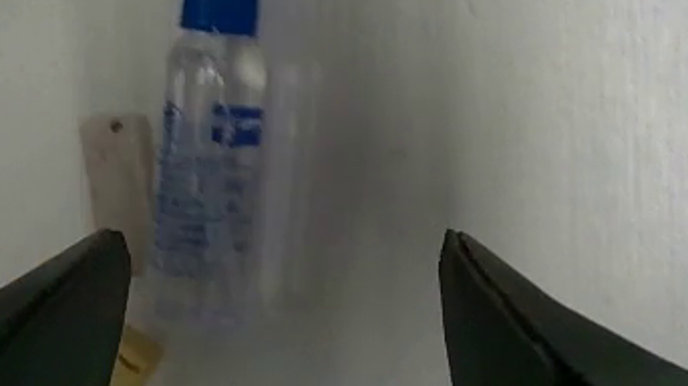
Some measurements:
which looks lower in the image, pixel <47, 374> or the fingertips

Pixel <47, 374>.

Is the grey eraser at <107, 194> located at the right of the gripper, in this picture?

No.

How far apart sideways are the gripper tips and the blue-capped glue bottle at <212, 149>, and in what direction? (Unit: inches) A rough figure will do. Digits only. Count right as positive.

-1

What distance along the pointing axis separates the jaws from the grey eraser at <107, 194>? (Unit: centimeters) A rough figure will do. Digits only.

7

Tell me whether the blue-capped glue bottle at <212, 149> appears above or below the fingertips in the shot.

Above.

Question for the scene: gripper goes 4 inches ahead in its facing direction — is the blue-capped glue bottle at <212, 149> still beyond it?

No.

